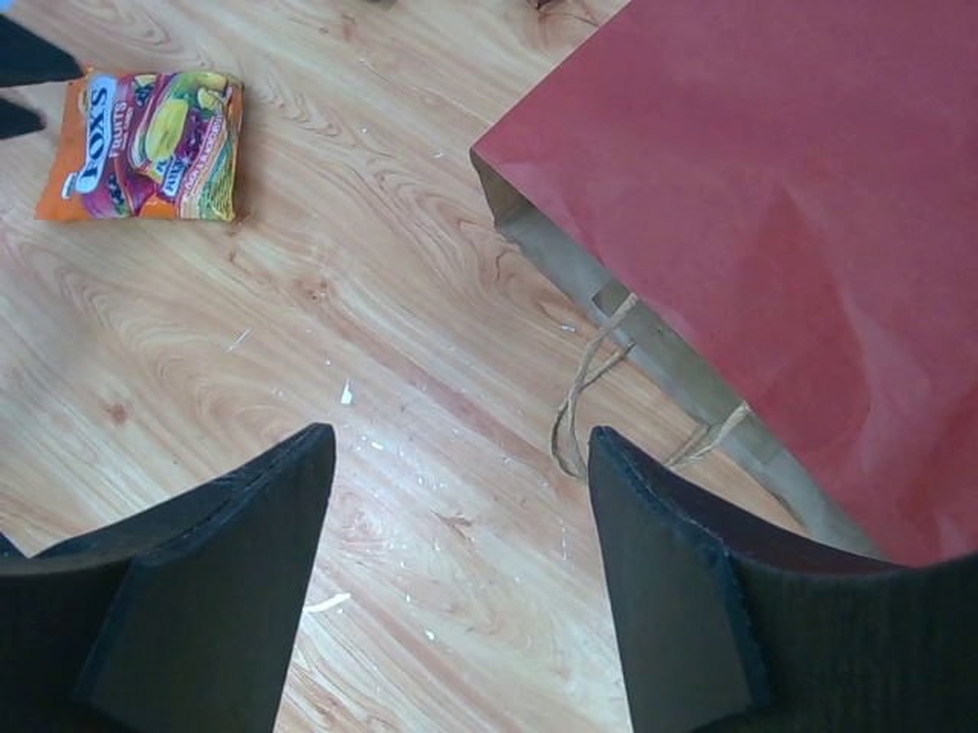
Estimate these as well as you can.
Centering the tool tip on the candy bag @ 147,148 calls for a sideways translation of 24.6 cm to the left.
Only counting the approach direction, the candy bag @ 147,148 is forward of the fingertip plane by 32.5 cm.
